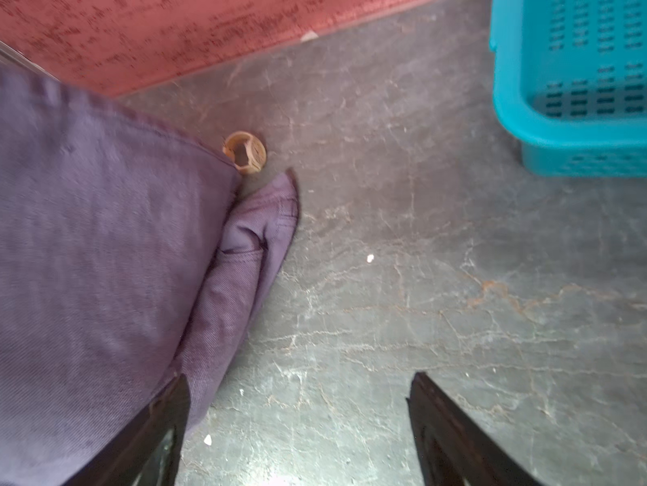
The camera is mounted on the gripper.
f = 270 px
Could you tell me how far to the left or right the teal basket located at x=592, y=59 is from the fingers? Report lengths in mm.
244 millimeters to the right

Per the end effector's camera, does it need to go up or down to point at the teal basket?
up

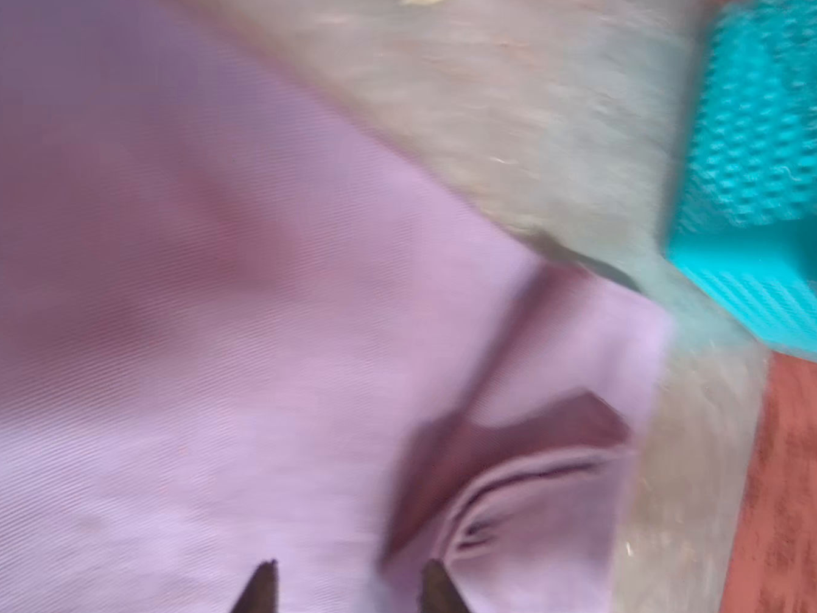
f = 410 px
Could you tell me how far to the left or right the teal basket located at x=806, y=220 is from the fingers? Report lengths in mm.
273 millimeters to the right

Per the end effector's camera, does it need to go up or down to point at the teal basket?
up

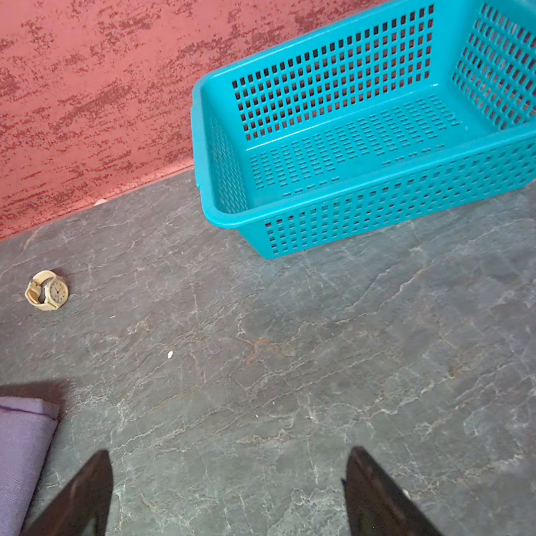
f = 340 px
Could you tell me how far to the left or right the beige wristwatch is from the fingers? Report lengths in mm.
217 millimeters to the left

